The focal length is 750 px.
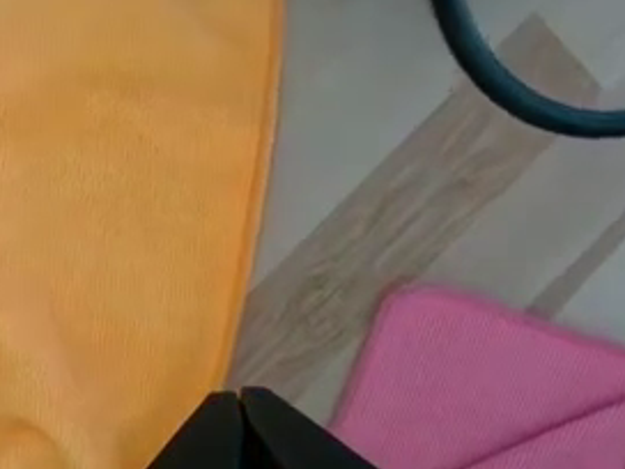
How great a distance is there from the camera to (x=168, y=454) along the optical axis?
0.079 m

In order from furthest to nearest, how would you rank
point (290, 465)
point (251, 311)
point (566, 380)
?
point (566, 380) > point (251, 311) > point (290, 465)

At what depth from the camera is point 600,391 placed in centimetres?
35.0

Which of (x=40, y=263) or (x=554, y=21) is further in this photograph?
(x=554, y=21)

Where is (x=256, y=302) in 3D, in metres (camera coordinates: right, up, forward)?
(-0.025, -0.029, 0.319)

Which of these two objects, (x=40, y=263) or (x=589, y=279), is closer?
(x=40, y=263)

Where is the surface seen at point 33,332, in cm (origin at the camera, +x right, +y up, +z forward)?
(-11.4, -4.0, 28.8)

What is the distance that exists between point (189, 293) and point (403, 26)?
5.55 inches

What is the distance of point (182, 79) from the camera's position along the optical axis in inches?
12.07

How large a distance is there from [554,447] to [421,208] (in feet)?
0.394

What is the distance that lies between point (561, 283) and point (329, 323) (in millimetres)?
103

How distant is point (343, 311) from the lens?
0.328 m

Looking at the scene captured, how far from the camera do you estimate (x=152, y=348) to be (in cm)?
30.8

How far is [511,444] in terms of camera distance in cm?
34.3

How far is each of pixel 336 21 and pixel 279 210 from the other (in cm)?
8.0

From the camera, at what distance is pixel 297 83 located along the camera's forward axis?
31.8 cm

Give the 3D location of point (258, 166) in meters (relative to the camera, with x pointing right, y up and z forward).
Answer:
(-0.024, 0.028, 0.315)

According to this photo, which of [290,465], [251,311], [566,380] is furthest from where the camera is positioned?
[566,380]

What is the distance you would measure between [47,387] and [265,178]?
126mm

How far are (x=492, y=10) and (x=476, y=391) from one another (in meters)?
0.160

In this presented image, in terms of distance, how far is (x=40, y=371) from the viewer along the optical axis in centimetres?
28.7

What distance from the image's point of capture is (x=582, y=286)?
351 mm

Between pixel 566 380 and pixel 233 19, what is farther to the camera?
pixel 566 380
